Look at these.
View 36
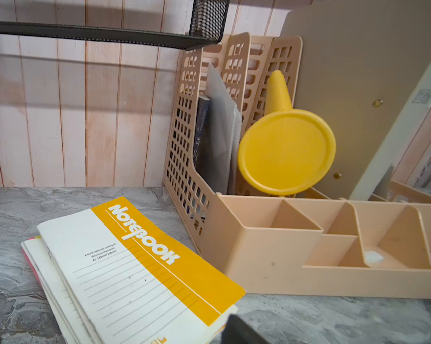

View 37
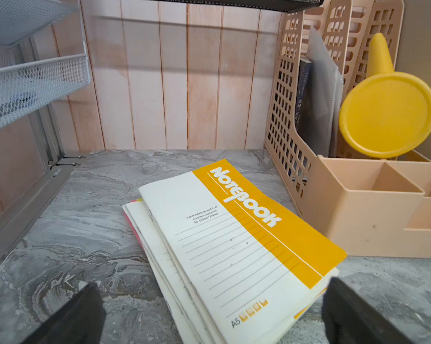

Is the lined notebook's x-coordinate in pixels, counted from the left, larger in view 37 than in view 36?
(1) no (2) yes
(2)
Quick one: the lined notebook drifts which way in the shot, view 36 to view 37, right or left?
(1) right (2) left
(1)
